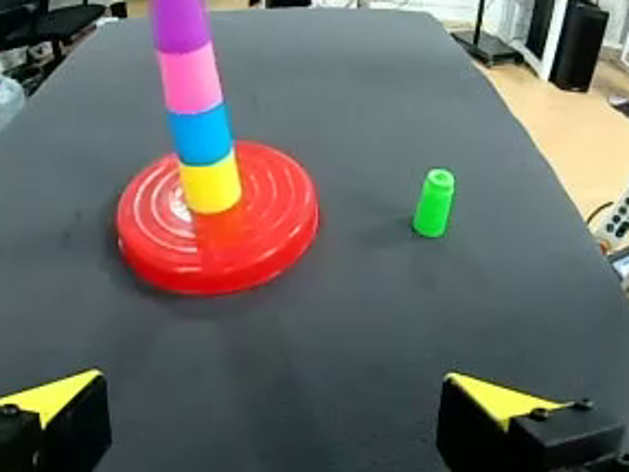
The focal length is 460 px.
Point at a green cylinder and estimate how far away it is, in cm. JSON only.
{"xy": [430, 205], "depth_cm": 35.8}
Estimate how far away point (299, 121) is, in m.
0.522
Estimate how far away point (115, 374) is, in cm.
28.7
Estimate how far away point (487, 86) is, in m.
0.595
